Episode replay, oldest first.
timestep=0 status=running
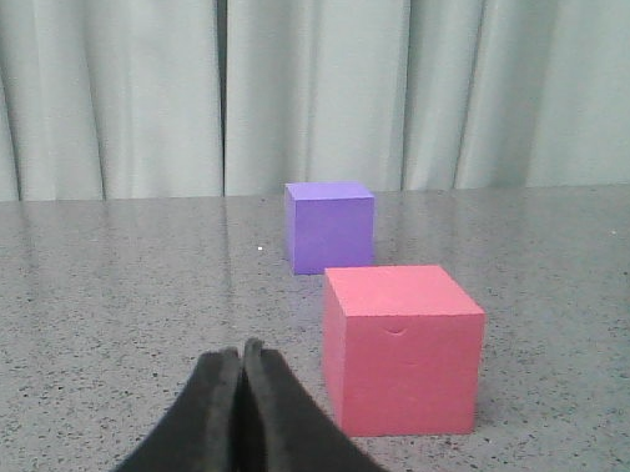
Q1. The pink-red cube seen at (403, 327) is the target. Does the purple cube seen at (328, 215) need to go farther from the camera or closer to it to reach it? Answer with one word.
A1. closer

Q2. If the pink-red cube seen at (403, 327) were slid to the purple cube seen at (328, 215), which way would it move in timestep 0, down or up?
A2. up

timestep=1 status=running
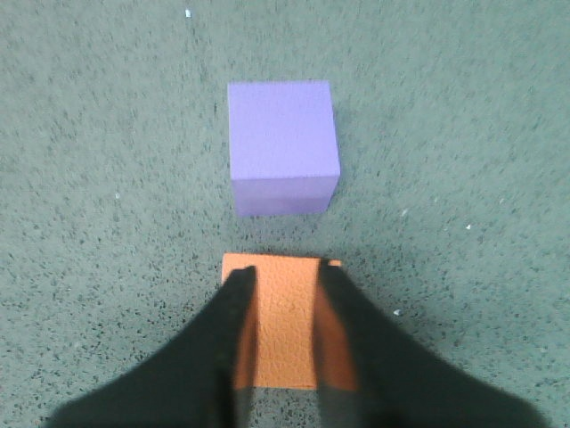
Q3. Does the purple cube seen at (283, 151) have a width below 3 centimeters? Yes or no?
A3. no

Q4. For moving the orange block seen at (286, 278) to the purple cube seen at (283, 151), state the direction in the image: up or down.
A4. up

